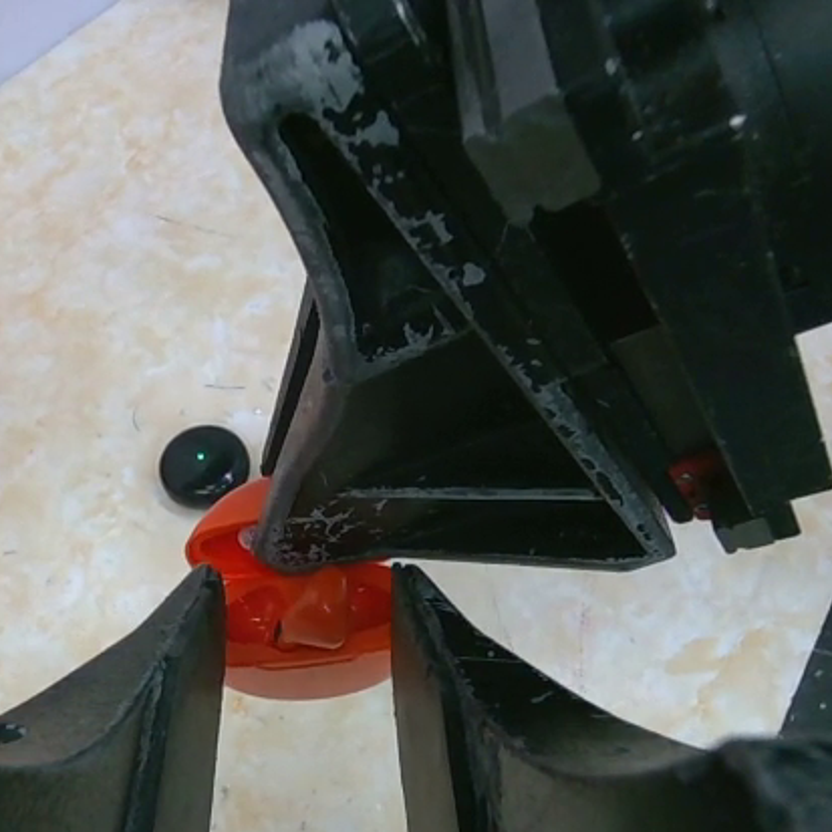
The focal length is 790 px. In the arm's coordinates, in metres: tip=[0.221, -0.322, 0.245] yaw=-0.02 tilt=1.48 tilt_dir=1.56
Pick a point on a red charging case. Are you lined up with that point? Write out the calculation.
Red charging case: pixel (315, 649)
Spot straight below the gripper: (316, 614)
Gap right in the image ≈ -0.001 m
Gap up in the image ≈ -0.005 m
Image right, in the arm's axes = (cos(yaw), sin(yaw)) = (cos(-0.02), sin(-0.02)) = (1.000, -0.020)
Image up, in the arm's axes = (-sin(yaw), cos(yaw)) = (0.020, 1.000)
Move = gap right · image right + gap up · image up = -0.001 · (1.000, -0.020) + (-0.005) · (0.020, 1.000) = (-0.001, -0.005) m
Goal = tip + move = (0.221, -0.322) + (-0.001, -0.005) = (0.220, -0.327) m
Distance to move = √((-0.001)² + (-0.005)²) = 0.005 m
Lined up (within 0.02 m)? 0.005 < 0.02, so yes
